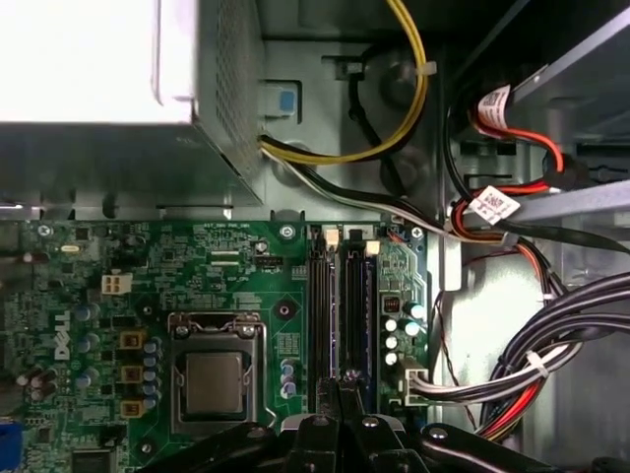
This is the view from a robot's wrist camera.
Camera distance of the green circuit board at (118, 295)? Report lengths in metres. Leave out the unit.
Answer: 0.212
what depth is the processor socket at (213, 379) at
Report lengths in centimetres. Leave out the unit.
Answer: 20.7
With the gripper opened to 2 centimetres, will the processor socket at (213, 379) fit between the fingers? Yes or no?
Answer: no
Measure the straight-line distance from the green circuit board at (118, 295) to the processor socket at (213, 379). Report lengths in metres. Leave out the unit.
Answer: 0.069
